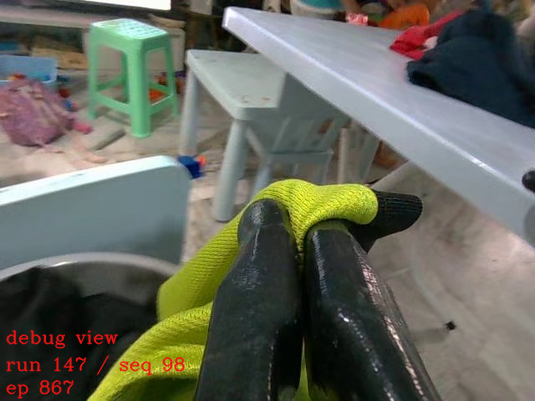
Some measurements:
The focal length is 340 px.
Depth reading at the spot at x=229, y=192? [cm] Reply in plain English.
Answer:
Seen from the camera, the spot at x=229, y=192 lies at a depth of 115.4cm.
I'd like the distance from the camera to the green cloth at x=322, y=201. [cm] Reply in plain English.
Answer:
The distance from the camera to the green cloth at x=322, y=201 comes out to 8.2cm.
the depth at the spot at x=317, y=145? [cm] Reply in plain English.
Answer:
The estimated depth of the spot at x=317, y=145 from the camera is 117.5cm.
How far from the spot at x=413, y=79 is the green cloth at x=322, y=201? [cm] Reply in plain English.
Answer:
The distance of the green cloth at x=322, y=201 from the spot at x=413, y=79 is about 61.4cm.
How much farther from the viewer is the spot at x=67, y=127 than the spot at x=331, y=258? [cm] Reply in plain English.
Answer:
Behind the spot at x=331, y=258, at a greater camera distance, sits the spot at x=67, y=127, by 124.6cm.
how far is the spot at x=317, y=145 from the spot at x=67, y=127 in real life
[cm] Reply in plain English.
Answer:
The spot at x=67, y=127 and the spot at x=317, y=145 are 96.6cm apart.
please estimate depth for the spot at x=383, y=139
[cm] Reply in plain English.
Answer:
The spot at x=383, y=139 sits 49.6cm from the camera.
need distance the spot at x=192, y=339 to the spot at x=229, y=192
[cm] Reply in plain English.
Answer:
The segment joining the spot at x=192, y=339 and the spot at x=229, y=192 has a length of 107.0cm.
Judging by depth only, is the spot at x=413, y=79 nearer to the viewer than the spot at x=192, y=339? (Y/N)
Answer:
N
